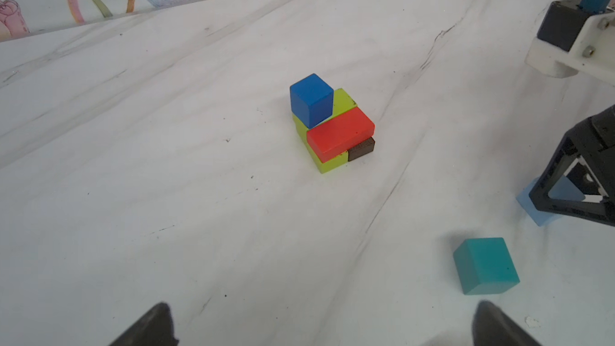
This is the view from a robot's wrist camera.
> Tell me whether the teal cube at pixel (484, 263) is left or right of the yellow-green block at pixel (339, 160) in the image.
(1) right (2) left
(1)
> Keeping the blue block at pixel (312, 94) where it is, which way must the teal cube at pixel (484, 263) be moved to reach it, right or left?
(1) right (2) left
(2)
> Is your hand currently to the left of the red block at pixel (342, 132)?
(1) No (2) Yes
(2)
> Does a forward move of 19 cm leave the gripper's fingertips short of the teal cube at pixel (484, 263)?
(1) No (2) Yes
(1)
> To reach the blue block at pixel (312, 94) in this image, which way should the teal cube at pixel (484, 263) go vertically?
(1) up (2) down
(1)
